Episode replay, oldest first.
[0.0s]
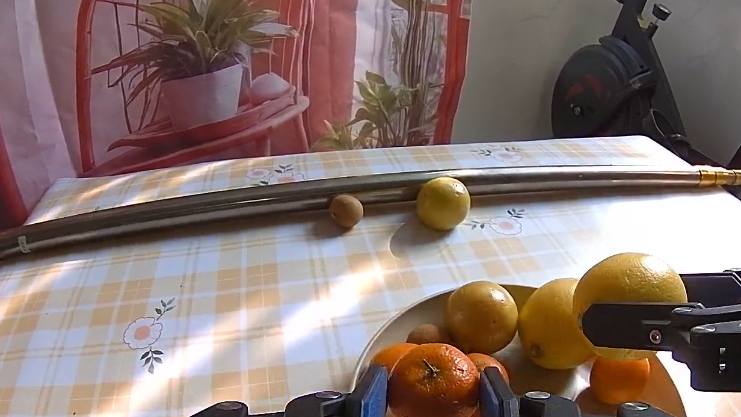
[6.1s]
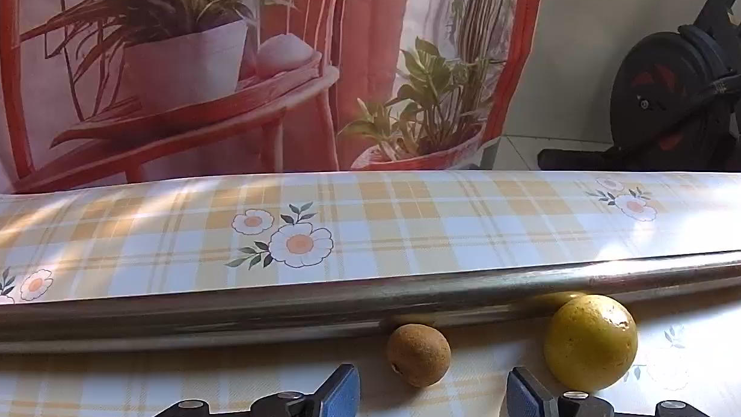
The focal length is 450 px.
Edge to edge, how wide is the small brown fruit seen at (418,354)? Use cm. 3.0 centimeters
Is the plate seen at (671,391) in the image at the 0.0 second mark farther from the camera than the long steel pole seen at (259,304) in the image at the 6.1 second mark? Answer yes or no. Yes
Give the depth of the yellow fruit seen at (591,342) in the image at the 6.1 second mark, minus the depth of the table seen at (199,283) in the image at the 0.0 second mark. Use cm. -11.8 centimeters
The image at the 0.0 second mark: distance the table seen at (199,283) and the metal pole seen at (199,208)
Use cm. 8.2 centimeters
